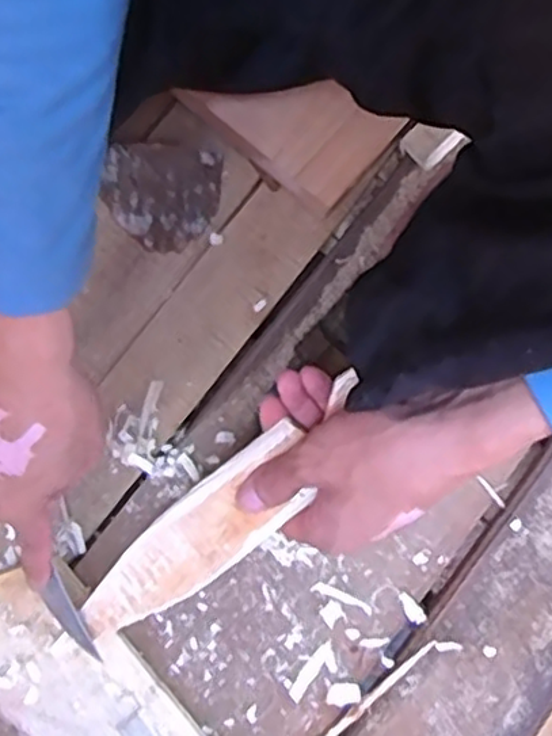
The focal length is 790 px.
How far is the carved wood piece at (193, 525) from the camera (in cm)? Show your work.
Endpoints: (42, 602), (301, 430)
Physical size ≈ 18.0 cm
Size in pixels = √((301 - 42)² + (602 - 430)²) = 311 px
Depth = focal length × physical size / size in pixels = 790 × 18.0 / 311 = 45.7 cm
